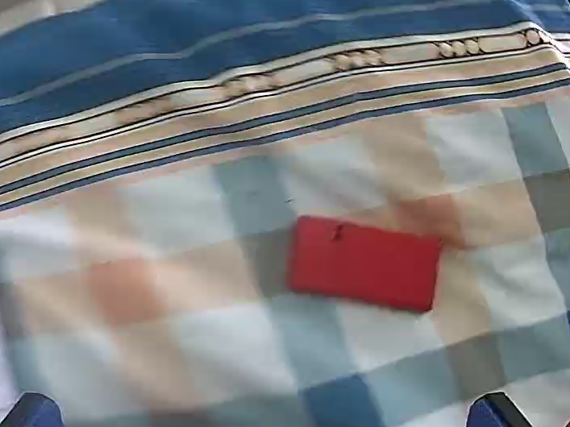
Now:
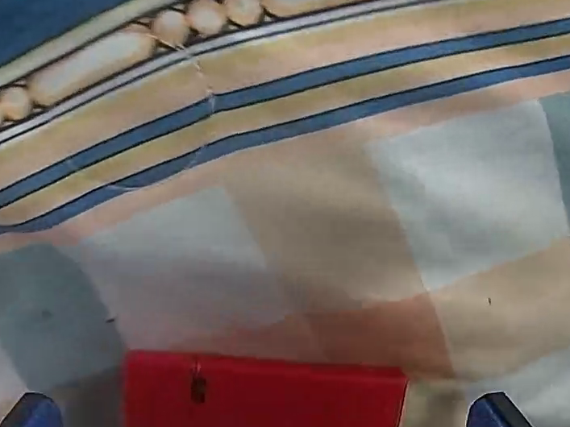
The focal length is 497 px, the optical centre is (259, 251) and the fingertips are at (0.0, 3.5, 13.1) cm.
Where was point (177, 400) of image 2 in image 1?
[325, 244]
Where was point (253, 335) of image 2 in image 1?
[366, 211]
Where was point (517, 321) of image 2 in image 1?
[497, 217]
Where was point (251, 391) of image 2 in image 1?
[364, 239]
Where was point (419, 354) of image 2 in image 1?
[447, 229]
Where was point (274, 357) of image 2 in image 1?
[376, 226]
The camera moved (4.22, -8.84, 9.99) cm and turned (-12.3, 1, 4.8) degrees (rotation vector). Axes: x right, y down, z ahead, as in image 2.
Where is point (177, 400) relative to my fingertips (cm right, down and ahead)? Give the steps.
Match in image 1: (325, 244)
Lens distortion: small
Corrected for the turn = (325, 244) rotated by (12.3, -1, -4.8) degrees = (312, 130)
Shift in y = 130 - 400 = -270 px
Pixels from centre = 130 - 251 = -121 px
Depth = (focal length * move down - pixels from centre * move ahead) / shift = (497 * (-8.84) - (-121) * 9.99) / (-270) = (-4393.48 - (-1208.79)) / (-270) = -3184.69 / (-270) = 11.8 cm
Right of the camera ≈ -2.0 cm
Down from the camera ≈ 3.7 cm
From the fingertips = (right, down, depth) - fingertips = (-2.0, 3.7, 11.8) - (0.0, 3.5, 13.1) = (-2.0, 0.2, -1.3) cm
Between the fingers? maybe
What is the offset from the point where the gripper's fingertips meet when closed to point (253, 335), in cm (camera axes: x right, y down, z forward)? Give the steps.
Match in image 1: (366, 211)
Lens distortion: small
Corrected for the turn = (366, 211) rotated by (12.3, -1, -4.8) degrees = (353, 91)
Shift in y = 91 - 335 = -244 px
Pixels from centre = 91 - 251 = -160 px
Depth = (focal length * move down - pixels from centre * move ahead) / shift = (497 * (-8.84) - (-160) * 9.99) / (-244) = (-4393.48 - (-1598.4)) / (-244) = -2795.08 / (-244) = 11.5 cm
Right of the camera = (x - centre x) * depth / focal length = (253 - 259) * 11.5 / 497 = -0.1 cm
Down from the camera = (y - centre y) * depth / focal length = (335 - 251) * 11.5 / 497 = 1.9 cm
From the fingertips = (right, down, depth) - fingertips = (-0.1, 1.9, 11.5) - (0.0, 3.5, 13.1) = (-0.1, -1.6, -1.6) cm
Between the fingers? no
